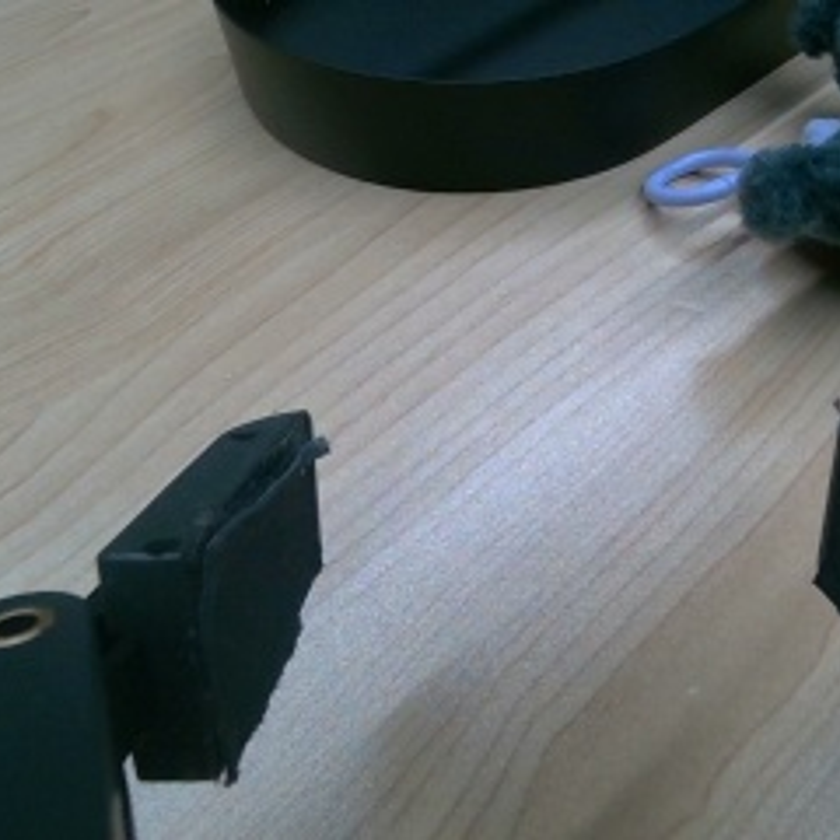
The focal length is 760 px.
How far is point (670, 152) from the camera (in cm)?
20.2
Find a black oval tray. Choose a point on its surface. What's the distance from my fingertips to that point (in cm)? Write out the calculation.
Where the fingertips would meet: at (566, 463), depth ~ 11.2 cm
Black oval tray: at (456, 96), depth ~ 17.6 cm
Forward = object depth - fingertip depth = 17.6 - 11.2 = 6.4 cm
Right of the fingertips ~ -1.9 cm
Down from the fingertips ~ -8.2 cm
Distance = sqrt(forward**2 + right**2 + down**2) = sqrt(6.4**2 + (-1.9)**2 + (-8.2)**2) = 10.6 cm
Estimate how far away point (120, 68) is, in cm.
23.7
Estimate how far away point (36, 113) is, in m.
0.223
